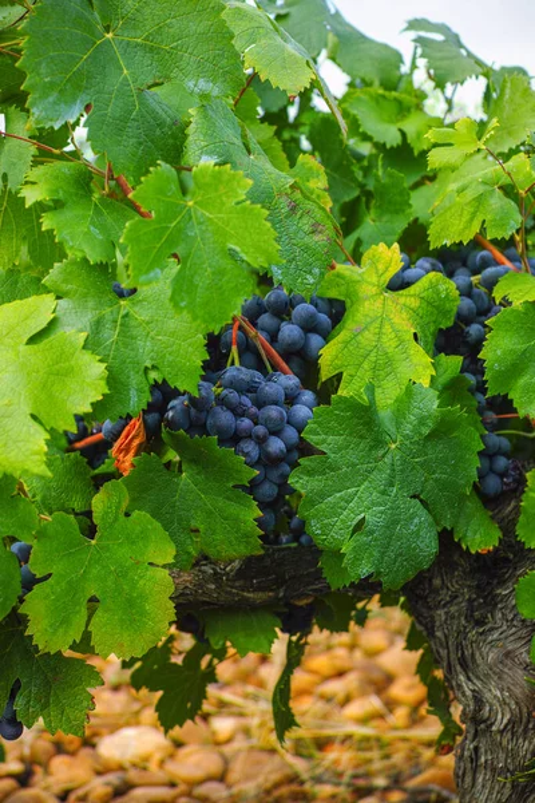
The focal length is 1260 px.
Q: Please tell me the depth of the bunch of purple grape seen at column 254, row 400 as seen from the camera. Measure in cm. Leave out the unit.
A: 82.4
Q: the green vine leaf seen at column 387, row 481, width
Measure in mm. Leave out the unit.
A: 124
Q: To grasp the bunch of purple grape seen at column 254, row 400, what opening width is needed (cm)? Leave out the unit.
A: 10.4
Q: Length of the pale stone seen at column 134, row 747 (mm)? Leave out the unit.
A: 93
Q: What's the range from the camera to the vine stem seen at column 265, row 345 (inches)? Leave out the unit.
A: 33.5
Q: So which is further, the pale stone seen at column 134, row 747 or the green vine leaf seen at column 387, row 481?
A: pale stone
